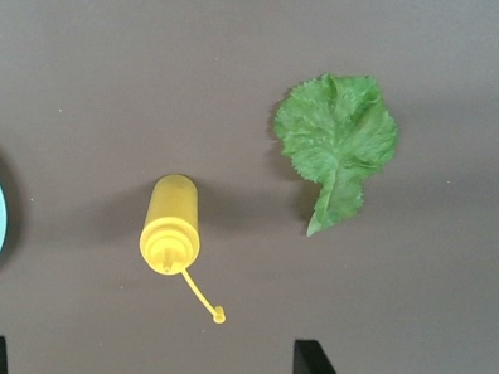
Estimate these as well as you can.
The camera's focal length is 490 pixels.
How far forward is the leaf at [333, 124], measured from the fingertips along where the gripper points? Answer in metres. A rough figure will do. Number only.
0.33
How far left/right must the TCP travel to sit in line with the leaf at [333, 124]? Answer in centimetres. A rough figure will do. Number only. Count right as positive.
16
